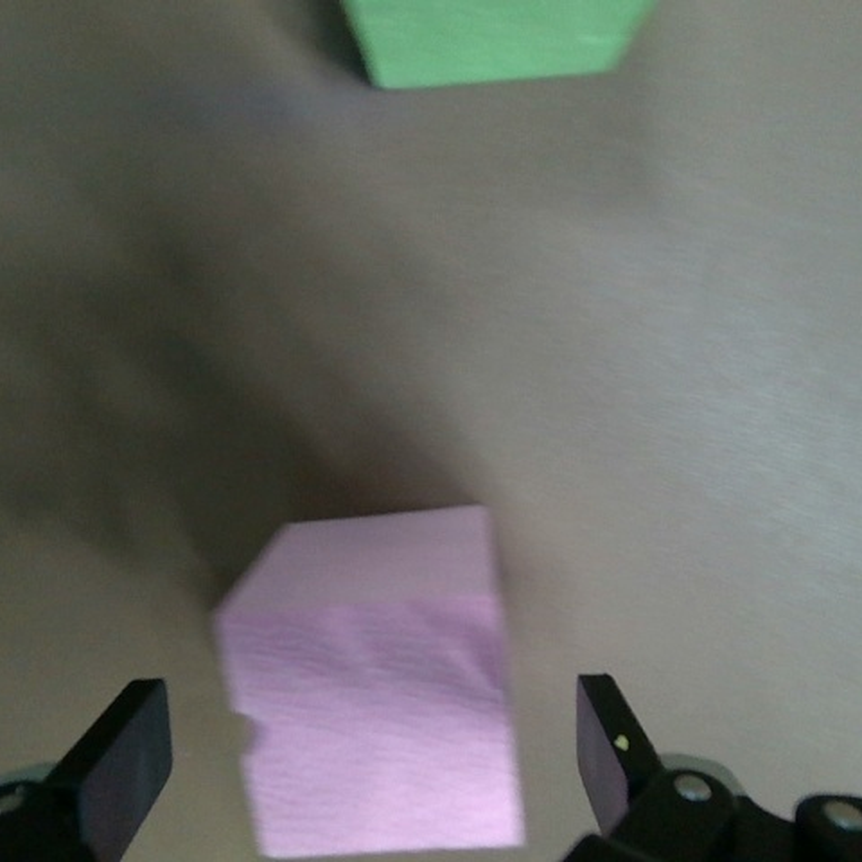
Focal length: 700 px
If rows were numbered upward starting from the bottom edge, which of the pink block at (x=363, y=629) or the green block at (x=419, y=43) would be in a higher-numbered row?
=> the green block
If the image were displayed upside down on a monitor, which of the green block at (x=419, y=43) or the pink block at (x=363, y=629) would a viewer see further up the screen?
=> the pink block
